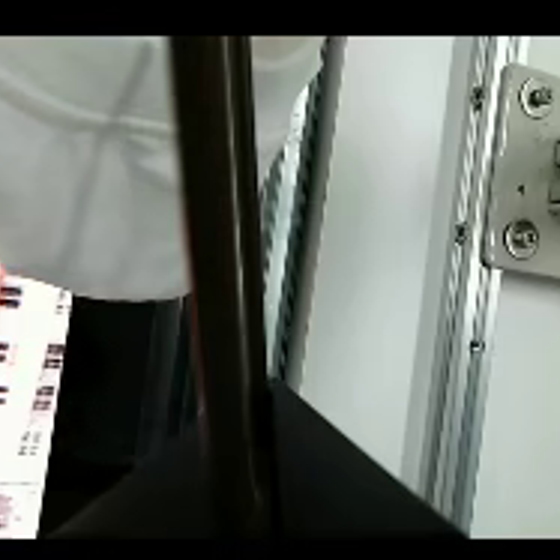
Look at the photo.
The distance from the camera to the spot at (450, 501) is 34.4 cm.
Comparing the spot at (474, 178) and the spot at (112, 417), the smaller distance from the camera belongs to the spot at (112, 417).
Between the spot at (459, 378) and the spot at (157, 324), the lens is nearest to the spot at (157, 324).
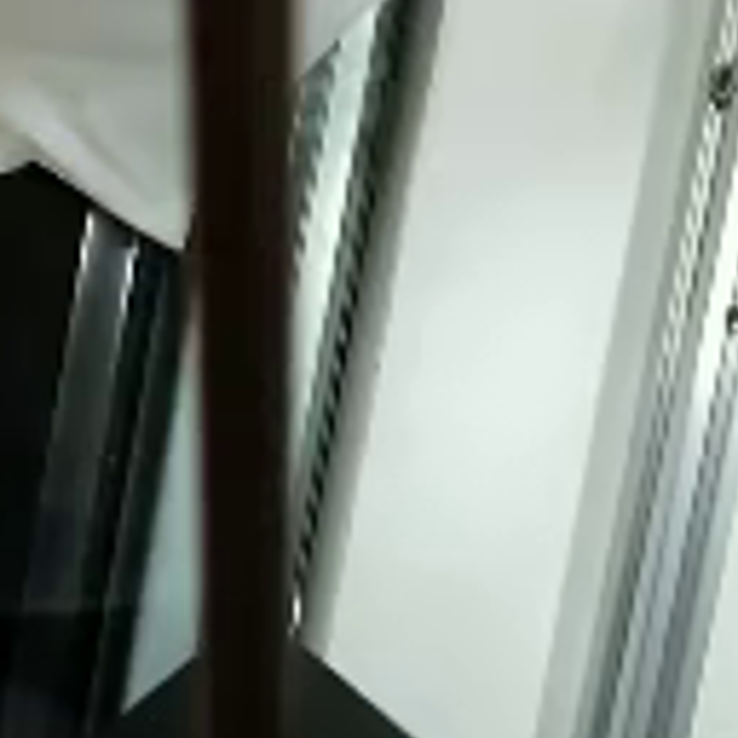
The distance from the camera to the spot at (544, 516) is 33.1 cm.
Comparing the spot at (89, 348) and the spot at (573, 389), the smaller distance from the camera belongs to the spot at (89, 348).
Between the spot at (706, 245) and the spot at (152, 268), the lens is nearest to the spot at (152, 268).
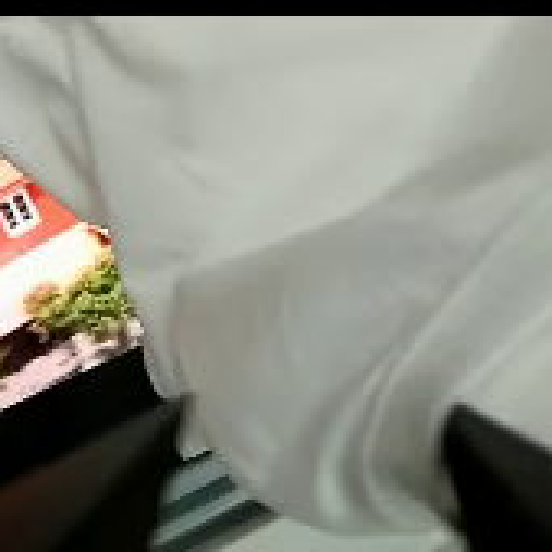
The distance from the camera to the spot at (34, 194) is 31.3 cm.
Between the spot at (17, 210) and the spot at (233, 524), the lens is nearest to the spot at (17, 210).
